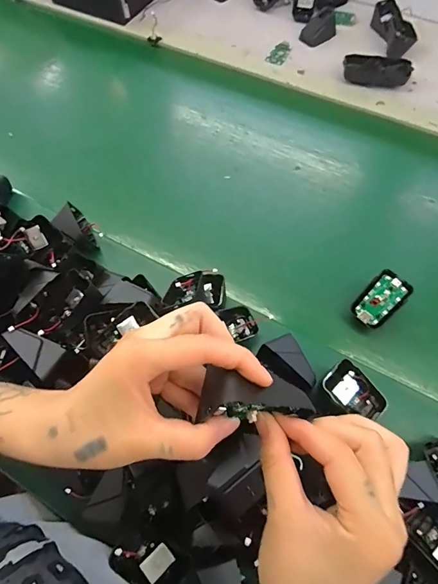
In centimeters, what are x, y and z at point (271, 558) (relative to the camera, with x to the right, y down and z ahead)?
(2.9, 14.9, 20.4)

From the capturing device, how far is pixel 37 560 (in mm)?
239

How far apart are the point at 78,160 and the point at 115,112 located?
0.434 ft

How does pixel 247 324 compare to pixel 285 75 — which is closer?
pixel 247 324

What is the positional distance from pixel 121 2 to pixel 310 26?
361mm

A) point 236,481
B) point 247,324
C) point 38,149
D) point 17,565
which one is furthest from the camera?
point 38,149

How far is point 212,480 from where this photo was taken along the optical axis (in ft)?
1.001

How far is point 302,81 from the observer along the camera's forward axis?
64.7cm

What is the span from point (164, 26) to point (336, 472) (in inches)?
34.62

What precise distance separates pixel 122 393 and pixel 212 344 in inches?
2.19

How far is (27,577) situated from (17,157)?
79.5 cm

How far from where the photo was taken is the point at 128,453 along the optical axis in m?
0.211

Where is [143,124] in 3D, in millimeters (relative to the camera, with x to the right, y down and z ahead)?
(-159, -353, 768)

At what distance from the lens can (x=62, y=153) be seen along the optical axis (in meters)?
0.798

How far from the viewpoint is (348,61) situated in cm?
63.1

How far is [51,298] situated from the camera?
414 millimetres

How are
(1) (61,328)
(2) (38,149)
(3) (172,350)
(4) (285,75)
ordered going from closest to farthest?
(3) (172,350) → (1) (61,328) → (4) (285,75) → (2) (38,149)

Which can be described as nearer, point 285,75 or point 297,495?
point 297,495

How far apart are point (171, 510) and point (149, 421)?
0.220 m

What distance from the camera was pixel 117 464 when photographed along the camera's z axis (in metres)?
0.215

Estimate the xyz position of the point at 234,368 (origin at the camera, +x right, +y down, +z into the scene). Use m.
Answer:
(0.009, 0.044, 0.208)

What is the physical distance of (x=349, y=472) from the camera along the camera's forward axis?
19.5 centimetres
